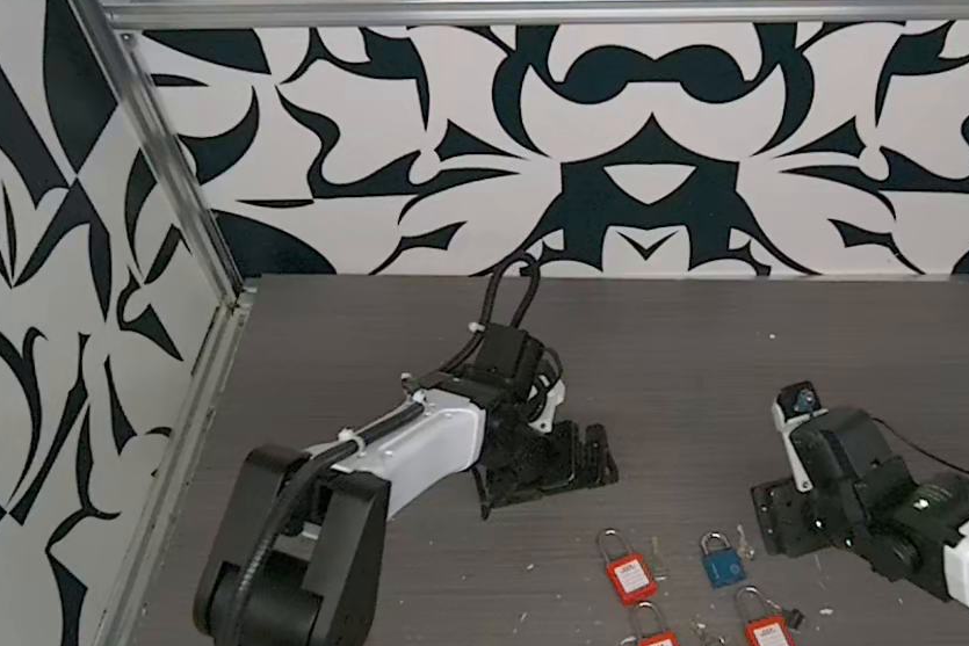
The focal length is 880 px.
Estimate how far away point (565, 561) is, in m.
0.961
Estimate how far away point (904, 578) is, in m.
0.617
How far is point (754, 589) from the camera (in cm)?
93.8
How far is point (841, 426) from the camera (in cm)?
66.5
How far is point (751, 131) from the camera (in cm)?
111.3
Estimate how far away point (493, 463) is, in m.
0.835
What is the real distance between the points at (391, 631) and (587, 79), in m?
0.667
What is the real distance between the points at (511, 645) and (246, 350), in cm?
56.9
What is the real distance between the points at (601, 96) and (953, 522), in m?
0.698
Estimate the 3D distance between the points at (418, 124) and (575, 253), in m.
0.290
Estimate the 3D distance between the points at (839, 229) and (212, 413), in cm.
87.1
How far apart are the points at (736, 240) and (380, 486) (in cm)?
81.7
